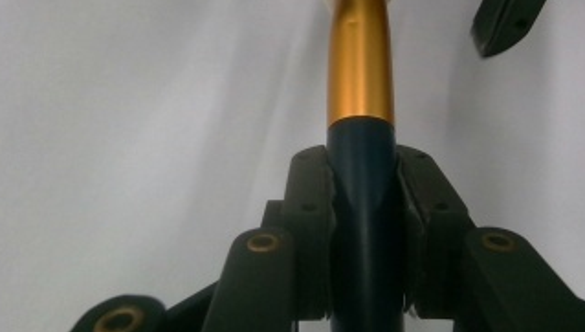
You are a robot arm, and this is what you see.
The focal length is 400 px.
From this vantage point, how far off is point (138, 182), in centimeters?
15.1 cm.
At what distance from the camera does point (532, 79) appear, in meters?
0.180 m.
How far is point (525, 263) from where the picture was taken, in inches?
2.3 in.
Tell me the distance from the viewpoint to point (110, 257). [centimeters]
14.2 cm.
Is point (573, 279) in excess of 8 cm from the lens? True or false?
True.
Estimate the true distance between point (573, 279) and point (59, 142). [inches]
8.0 in.
